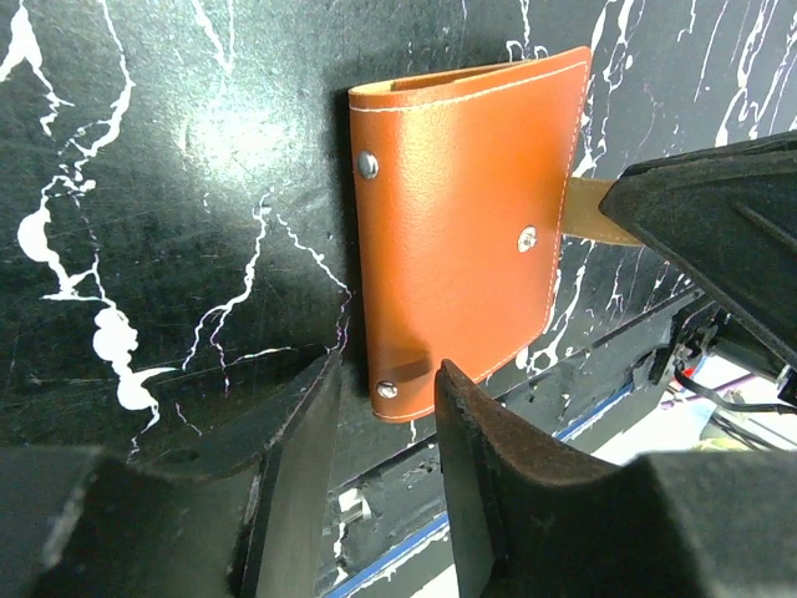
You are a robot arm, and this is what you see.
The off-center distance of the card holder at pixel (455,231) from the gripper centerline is 2 centimeters right.
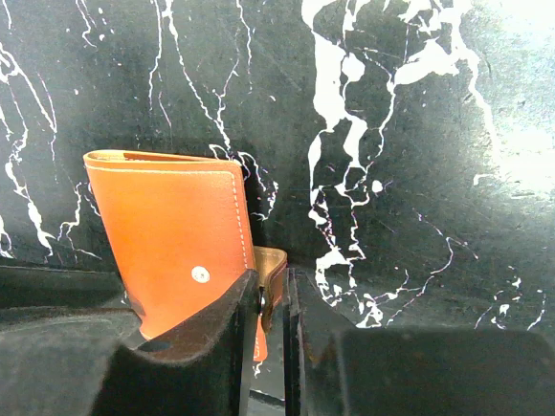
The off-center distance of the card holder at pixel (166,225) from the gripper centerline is 4 centimeters left.
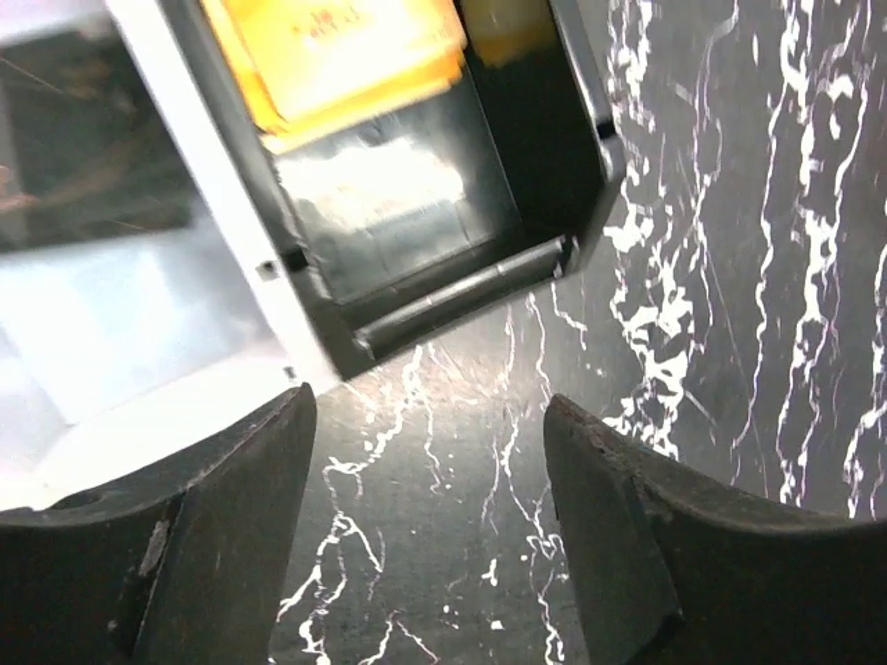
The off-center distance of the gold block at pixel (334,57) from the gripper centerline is 4 centimeters left.
